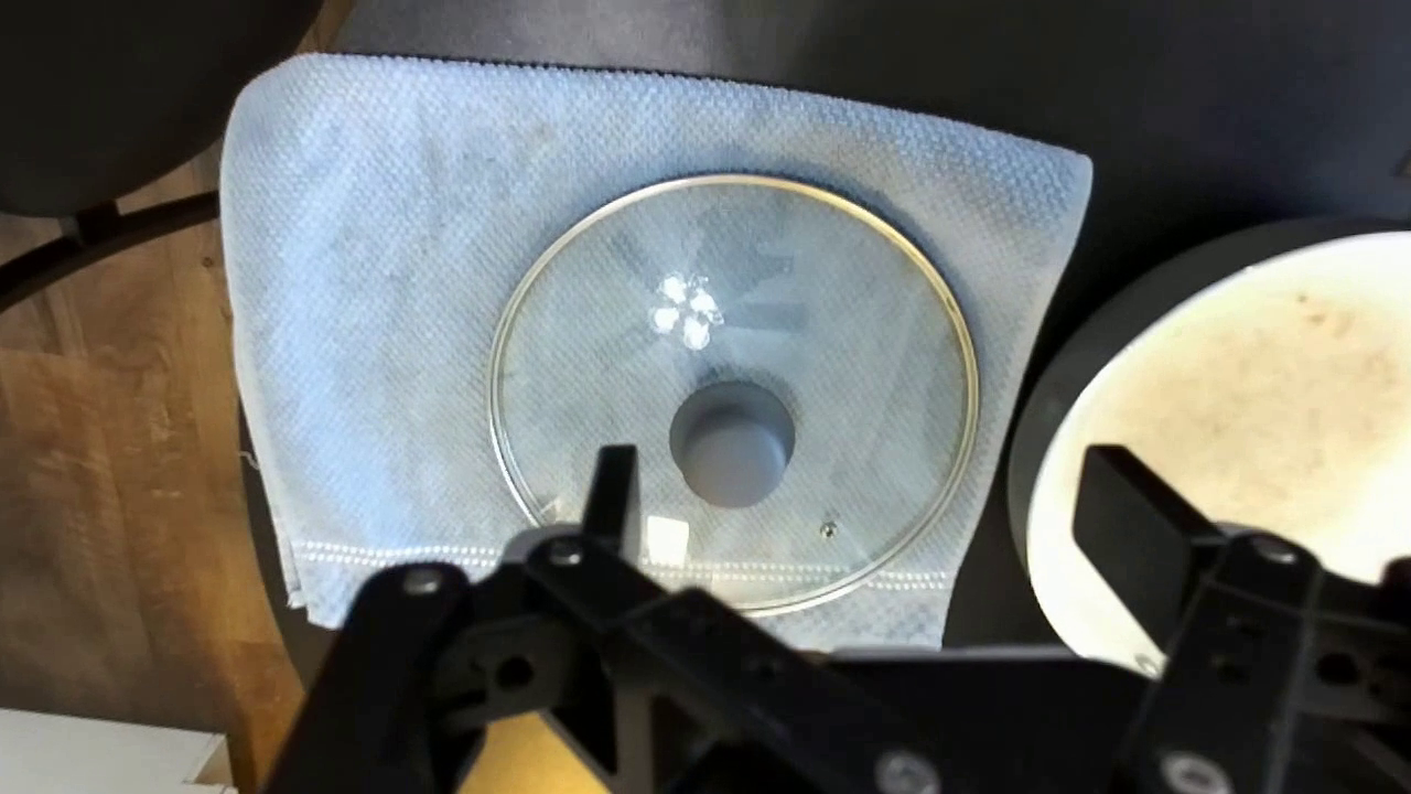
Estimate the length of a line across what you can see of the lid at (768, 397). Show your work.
Physical span ≈ 25.9 cm
Opposite edges: (522, 282), (954, 484)
Span in pixels = √((954 - 522)² + (484 - 282)²) = 477 px
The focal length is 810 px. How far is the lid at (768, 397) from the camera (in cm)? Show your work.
Distance from the camera = focal length · physical span / span in pixels = 810 · 25.9 / 477 = 44.0 cm
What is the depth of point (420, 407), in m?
0.44
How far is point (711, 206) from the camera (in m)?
0.39
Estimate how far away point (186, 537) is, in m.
1.49
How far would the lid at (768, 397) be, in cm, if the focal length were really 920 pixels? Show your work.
Distance from the camera = focal length · physical span / span in pixels = 920 · 25.9 / 477 = 50.0 cm
